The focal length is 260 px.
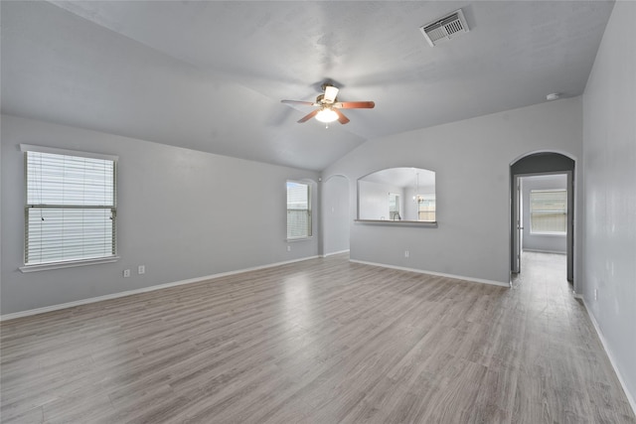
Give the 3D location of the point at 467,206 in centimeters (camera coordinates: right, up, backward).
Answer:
(276, 11, -481)

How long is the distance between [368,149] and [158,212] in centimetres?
457

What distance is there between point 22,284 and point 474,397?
5.01 metres

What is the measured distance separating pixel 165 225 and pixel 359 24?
416 centimetres

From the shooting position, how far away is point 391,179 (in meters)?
9.66

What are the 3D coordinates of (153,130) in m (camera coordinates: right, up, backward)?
(-2.57, 1.27, -4.07)

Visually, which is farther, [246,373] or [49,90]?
[49,90]

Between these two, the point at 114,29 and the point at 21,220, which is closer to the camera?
the point at 114,29

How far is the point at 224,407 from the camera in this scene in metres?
1.71

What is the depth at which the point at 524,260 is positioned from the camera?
6.77m

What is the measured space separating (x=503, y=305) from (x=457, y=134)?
9.99 feet

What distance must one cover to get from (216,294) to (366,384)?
2.94m

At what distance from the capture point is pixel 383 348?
8.02 ft

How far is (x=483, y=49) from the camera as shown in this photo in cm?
277

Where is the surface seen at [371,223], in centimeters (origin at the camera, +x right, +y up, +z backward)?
(128, -29, -626)

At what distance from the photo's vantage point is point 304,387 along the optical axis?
1.90 m

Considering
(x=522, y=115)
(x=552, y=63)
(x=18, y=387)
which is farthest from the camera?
(x=522, y=115)

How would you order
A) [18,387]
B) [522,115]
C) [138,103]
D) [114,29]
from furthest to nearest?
[522,115] → [138,103] → [114,29] → [18,387]

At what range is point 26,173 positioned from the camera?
3.28 metres

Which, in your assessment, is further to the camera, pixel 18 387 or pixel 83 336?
pixel 83 336

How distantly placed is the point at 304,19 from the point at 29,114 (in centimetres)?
363

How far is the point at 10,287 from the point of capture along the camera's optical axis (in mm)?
3188

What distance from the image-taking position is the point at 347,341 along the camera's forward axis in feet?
8.45
